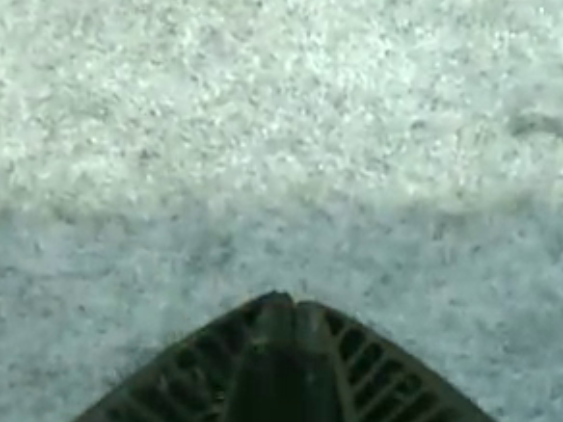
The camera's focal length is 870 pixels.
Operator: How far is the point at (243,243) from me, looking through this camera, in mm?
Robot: around 155mm
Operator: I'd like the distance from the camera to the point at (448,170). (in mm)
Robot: around 154mm
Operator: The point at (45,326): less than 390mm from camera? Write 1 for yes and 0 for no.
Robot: 1
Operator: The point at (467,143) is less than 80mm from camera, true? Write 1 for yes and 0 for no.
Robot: 0
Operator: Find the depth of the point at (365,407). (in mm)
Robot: around 106mm
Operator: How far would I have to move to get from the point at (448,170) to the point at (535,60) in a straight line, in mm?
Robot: around 27mm
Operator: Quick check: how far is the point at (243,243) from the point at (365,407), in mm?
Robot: around 55mm
